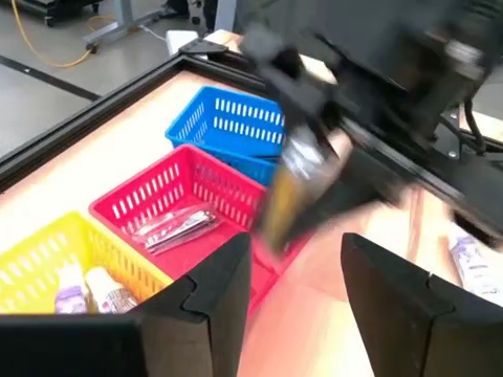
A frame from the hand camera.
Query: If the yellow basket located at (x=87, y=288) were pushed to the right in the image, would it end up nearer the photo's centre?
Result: Yes.
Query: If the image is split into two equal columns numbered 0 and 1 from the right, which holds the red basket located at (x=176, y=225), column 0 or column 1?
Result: Column 1.
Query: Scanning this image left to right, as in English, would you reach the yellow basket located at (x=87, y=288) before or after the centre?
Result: Before.
